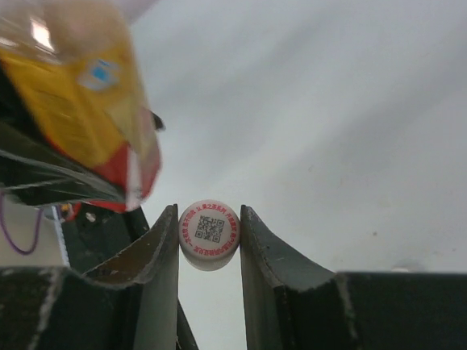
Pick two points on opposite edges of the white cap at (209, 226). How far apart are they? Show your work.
Physical size ≈ 2.9 cm
Endpoints: (209, 199), (209, 270)
Size in the image = 270 - 199 = 71 px
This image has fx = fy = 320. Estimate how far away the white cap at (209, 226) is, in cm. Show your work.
Distance from the camera = focal length · physical size / size in the image = 320 · 2.9 / 71 = 13.1 cm
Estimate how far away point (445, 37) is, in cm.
37.9
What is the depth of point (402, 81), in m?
0.382
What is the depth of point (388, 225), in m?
0.341
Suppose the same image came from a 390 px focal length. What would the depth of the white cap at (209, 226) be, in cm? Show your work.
Distance from the camera = focal length · physical size / size in the image = 390 · 2.9 / 71 = 15.9 cm
